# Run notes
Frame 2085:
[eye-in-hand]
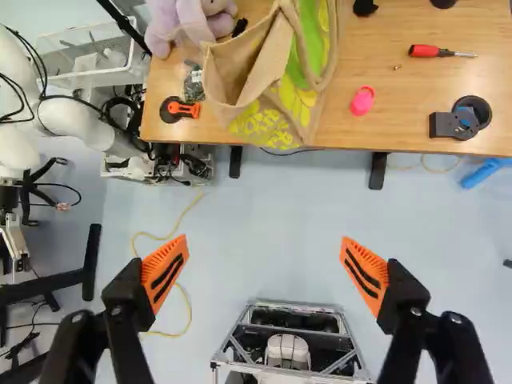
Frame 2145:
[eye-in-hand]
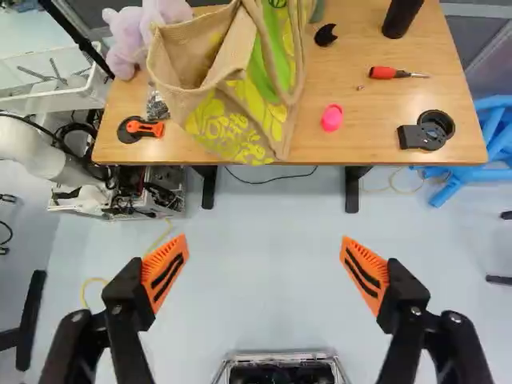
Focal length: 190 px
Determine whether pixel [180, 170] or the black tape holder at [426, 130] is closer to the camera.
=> The black tape holder at [426, 130]
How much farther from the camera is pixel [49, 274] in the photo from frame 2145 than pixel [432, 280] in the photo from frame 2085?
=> 168 mm
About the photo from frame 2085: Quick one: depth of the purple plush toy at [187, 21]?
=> 504 mm
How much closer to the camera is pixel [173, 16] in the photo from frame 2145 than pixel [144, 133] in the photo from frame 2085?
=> 154 mm
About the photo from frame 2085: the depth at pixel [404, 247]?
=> 1089 mm
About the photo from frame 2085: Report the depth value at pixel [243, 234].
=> 1272 mm
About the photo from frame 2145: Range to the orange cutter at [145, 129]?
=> 542 mm
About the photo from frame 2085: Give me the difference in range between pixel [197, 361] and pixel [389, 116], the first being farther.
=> 774 mm
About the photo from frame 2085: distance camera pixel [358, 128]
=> 511 mm
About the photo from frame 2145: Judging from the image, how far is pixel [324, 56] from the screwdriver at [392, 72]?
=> 195 mm
